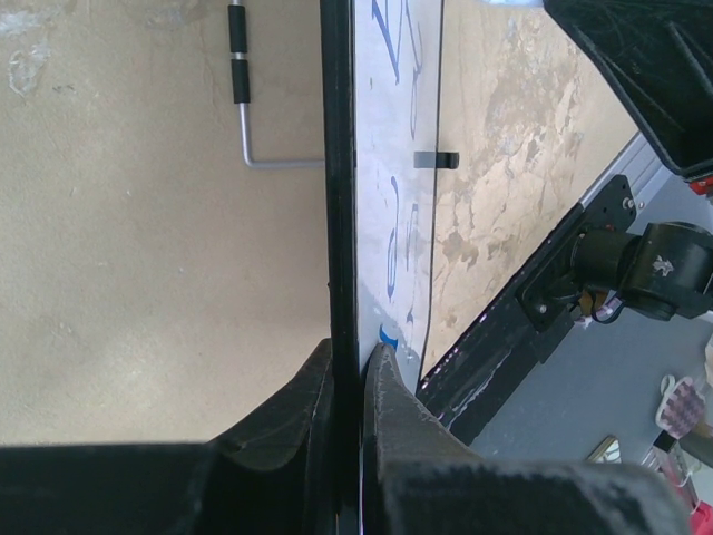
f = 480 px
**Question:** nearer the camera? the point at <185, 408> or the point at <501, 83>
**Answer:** the point at <185, 408>

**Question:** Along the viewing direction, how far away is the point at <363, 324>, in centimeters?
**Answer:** about 11.5 cm

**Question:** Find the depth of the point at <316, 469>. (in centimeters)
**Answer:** about 7.3 cm

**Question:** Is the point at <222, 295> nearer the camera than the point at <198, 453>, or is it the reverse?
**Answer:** the point at <198, 453>

